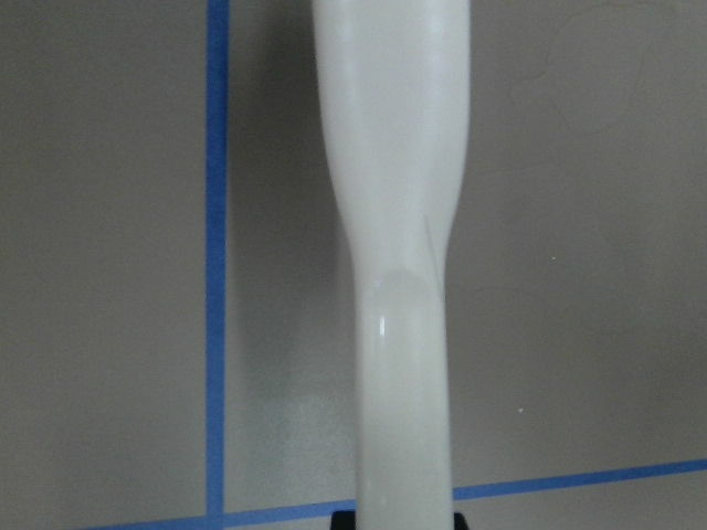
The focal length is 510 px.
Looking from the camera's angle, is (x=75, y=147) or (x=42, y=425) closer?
(x=75, y=147)

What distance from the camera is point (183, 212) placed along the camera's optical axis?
0.839 feet

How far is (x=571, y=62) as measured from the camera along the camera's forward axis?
282 mm

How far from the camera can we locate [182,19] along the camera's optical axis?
234 mm

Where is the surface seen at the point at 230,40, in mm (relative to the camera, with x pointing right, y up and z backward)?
(-59, 105, -241)

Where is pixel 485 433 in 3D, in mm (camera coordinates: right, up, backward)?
(86, -111, -335)

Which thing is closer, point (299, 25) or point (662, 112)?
point (299, 25)

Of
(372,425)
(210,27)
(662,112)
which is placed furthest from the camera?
(662,112)

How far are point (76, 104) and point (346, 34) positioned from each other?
0.550 feet

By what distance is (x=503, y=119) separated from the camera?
0.28m

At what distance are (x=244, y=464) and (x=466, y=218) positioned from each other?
0.19 metres

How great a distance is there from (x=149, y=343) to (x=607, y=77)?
0.958 feet

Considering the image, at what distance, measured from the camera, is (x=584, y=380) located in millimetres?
342

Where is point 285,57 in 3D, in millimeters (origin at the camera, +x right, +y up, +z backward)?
(-34, 100, -248)

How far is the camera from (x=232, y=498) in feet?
0.99

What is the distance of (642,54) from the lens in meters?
0.29

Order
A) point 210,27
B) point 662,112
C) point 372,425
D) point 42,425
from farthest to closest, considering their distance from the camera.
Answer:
1. point 662,112
2. point 42,425
3. point 210,27
4. point 372,425

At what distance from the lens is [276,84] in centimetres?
25.0

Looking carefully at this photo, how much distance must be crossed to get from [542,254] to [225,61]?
0.21 meters

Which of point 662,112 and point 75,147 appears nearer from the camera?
point 75,147

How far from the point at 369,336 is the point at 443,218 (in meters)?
0.03

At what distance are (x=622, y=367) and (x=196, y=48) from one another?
0.33 meters

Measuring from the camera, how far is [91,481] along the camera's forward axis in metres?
0.28
